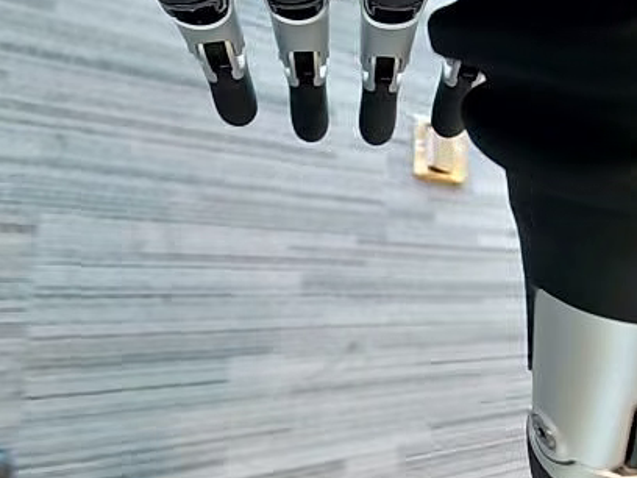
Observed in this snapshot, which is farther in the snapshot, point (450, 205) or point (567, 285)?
point (450, 205)

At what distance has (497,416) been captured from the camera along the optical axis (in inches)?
32.61

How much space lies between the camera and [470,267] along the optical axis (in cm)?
84.5

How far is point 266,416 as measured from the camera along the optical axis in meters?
0.648

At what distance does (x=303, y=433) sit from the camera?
66.9cm

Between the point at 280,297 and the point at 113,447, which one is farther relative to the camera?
the point at 280,297

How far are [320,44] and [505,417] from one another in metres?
0.839

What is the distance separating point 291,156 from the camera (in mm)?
712

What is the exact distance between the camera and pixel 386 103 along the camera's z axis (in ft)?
0.590

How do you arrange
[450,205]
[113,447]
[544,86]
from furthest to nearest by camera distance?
1. [450,205]
2. [113,447]
3. [544,86]

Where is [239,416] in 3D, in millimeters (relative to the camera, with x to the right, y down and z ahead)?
(-100, 226, 632)

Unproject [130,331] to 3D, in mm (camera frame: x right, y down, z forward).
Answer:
(-221, 109, 589)

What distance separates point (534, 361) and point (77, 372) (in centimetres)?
58.6

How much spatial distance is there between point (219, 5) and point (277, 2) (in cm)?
1.5

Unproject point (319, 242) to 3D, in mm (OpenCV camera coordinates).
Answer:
(2, 5, 716)

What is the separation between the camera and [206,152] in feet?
2.153

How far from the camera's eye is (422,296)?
0.789m

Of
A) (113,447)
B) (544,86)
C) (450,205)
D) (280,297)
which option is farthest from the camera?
(450,205)

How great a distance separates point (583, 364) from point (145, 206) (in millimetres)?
605

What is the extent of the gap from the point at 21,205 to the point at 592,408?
24.33 inches

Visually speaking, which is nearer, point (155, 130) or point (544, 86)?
point (544, 86)

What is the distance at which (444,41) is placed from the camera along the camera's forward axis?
63 mm

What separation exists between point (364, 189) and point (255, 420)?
371 mm
